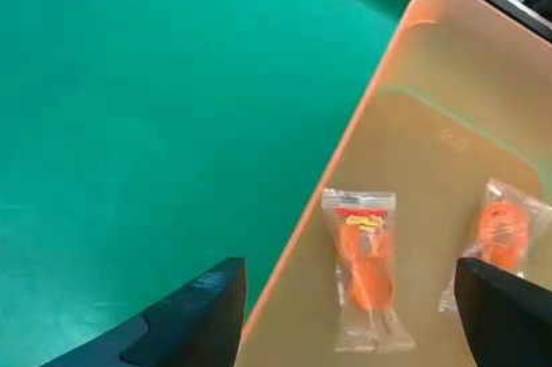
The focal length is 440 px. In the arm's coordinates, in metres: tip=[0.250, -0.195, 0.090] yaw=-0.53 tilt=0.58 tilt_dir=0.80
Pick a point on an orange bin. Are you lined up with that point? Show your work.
Orange bin: at (482, 108)
Going straight down, the gripper lands at: (311, 290)
Gap right in the image ≈ 0.083 m
Gap up in the image ≈ 0.089 m
Image right, in the arm's axes = (cos(yaw), sin(yaw)) = (cos(-0.53), sin(-0.53)) = (0.863, -0.506)
Image up, in the arm's axes = (-sin(yaw), cos(yaw)) = (0.506, 0.863)
Move = gap right × image right + gap up × image up = 0.083 × (0.863, -0.506) + 0.089 × (0.506, 0.863) = (0.117, 0.035) m
Target = tip + move = (0.250, -0.195) + (0.117, 0.035) = (0.367, -0.160) m
Distance to move = √(0.117² + 0.035²) = 0.122 m
Lined up (within 0.02 m)? 0.122 ≥ 0.02, so no
